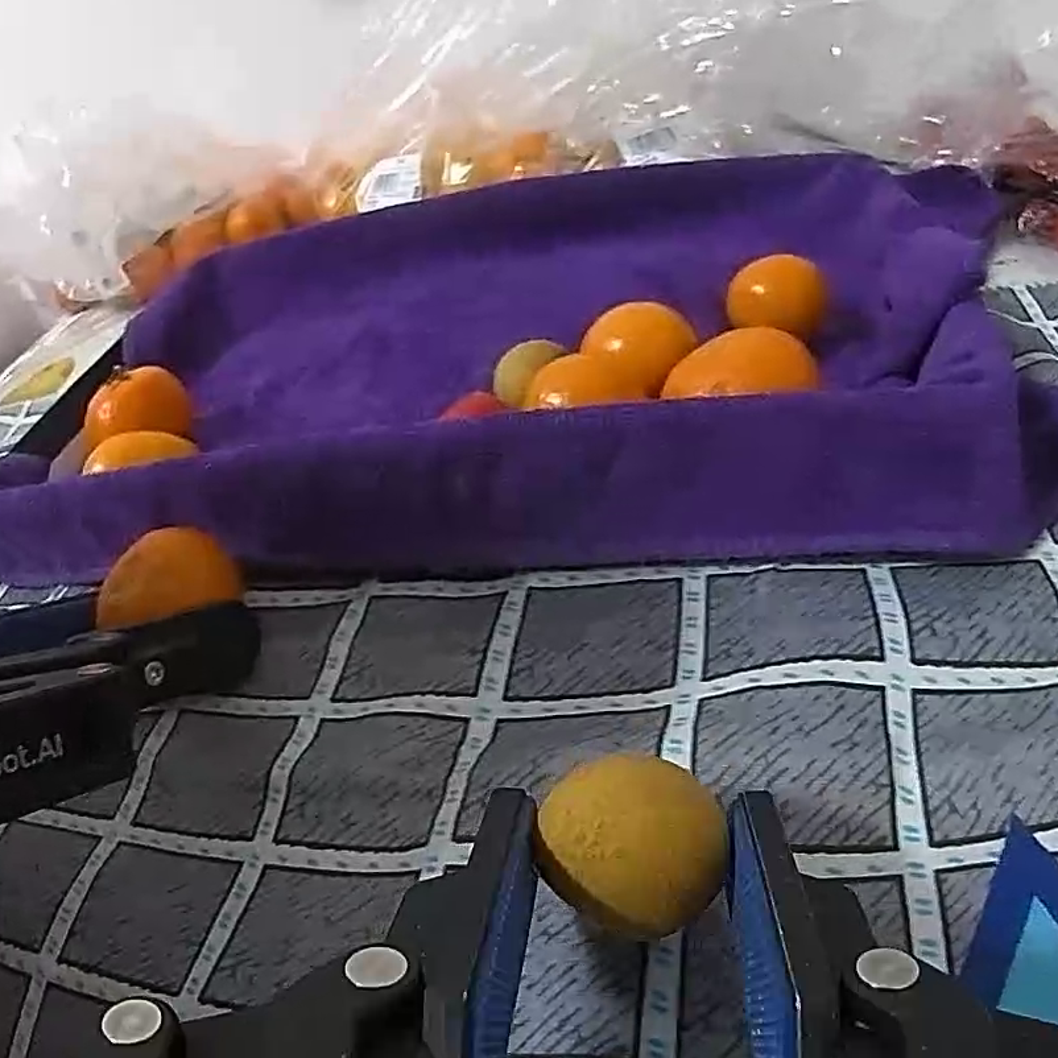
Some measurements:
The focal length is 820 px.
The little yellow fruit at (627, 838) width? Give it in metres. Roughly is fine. 0.03
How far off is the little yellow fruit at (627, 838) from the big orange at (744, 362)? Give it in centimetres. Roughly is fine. 12
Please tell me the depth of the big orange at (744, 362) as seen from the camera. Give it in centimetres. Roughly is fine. 19
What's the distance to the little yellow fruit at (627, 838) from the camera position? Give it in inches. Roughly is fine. 4
